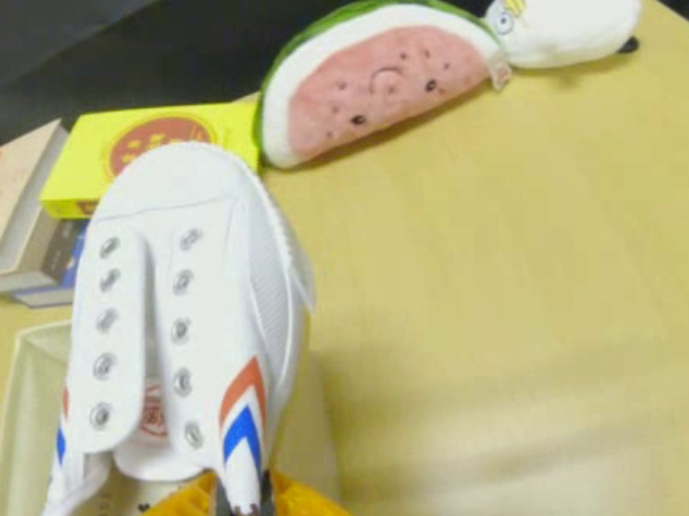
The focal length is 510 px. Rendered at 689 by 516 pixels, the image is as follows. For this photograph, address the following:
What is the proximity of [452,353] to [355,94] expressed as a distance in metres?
0.303

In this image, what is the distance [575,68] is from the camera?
21.66 inches

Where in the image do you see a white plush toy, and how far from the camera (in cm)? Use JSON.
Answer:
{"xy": [564, 13], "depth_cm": 46.2}

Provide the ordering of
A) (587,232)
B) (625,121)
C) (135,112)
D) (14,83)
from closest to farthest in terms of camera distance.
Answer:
(587,232) → (625,121) → (135,112) → (14,83)

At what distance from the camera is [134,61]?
70.9cm

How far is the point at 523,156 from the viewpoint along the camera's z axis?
494 mm

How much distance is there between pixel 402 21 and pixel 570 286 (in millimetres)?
333

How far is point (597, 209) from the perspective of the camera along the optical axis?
1.398 ft

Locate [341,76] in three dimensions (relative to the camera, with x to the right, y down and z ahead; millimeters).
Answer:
(2, -210, 482)

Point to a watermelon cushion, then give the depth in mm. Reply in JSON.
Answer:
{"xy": [379, 80], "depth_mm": 487}

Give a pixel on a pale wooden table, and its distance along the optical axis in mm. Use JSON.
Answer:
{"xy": [627, 303], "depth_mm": 361}

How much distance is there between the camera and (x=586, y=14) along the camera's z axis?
1.489 ft

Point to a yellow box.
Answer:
[146,143]

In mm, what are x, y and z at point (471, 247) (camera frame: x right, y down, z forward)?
(115, -11, 448)

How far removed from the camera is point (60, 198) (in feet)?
1.701

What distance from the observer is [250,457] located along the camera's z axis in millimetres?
125

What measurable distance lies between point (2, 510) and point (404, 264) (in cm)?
39.7

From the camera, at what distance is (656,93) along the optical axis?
0.483 m

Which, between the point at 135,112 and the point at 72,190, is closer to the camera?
the point at 72,190

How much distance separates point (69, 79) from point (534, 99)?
709 millimetres

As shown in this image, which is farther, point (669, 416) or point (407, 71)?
point (407, 71)
